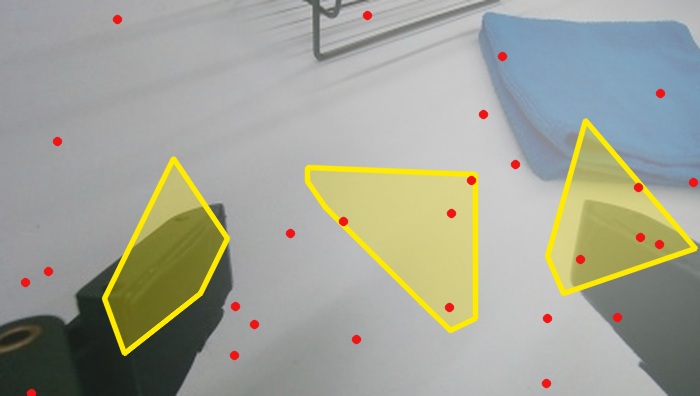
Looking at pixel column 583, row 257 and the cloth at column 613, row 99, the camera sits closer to pixel column 583, row 257.
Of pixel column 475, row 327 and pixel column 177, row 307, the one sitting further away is pixel column 475, row 327.
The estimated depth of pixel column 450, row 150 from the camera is 21.2 cm.
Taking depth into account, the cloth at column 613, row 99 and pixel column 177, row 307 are 26.8 cm apart.
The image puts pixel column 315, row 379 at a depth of 13.5 cm.
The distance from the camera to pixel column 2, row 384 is 5.0 cm.
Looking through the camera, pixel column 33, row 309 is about 14.3 cm away.
